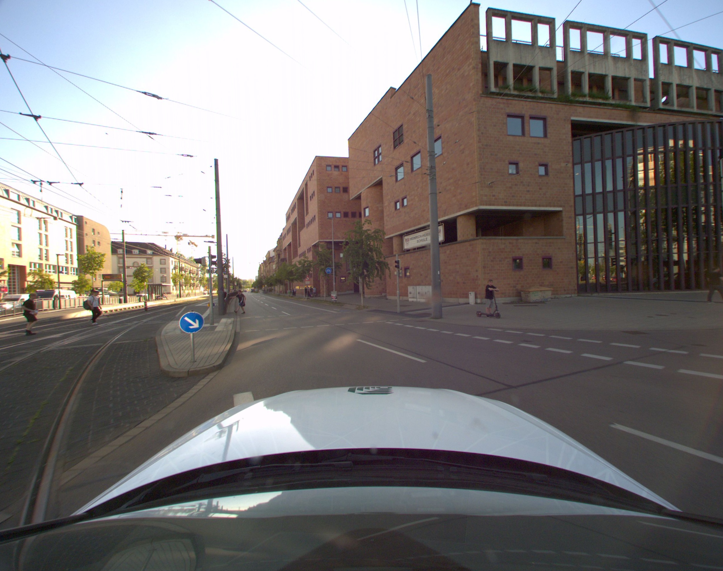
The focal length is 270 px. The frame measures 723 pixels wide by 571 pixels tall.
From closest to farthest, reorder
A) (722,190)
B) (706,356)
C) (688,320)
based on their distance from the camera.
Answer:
(706,356) → (688,320) → (722,190)

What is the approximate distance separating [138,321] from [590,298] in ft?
96.9

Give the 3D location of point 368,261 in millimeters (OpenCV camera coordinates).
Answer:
(171, -1598, 19900)

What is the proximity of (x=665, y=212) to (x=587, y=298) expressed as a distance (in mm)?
8160

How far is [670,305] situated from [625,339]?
35.4ft

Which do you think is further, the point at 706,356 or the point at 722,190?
the point at 722,190

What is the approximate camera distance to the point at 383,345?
7.42 metres

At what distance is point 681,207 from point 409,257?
19.0 m

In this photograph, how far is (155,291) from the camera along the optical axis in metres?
47.6

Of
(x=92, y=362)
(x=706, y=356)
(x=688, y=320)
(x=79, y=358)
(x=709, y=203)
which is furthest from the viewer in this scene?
(x=709, y=203)

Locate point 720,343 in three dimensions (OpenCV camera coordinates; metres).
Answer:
(8.39, 1.39, 6.41)

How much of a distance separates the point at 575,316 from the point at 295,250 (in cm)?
5932

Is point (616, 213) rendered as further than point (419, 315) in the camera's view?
Yes

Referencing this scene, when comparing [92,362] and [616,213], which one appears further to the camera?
[616,213]

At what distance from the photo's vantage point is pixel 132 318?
19.7 meters

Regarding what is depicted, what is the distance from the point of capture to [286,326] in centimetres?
1229

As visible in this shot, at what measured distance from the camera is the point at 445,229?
80.4 ft

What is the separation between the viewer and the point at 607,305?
14426mm

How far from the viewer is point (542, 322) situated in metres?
10.6

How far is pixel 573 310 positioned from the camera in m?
13.4

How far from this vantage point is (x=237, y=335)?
9949 mm

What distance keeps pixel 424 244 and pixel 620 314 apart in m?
14.1

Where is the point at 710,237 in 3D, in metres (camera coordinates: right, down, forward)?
(23.43, -3.08, 18.43)
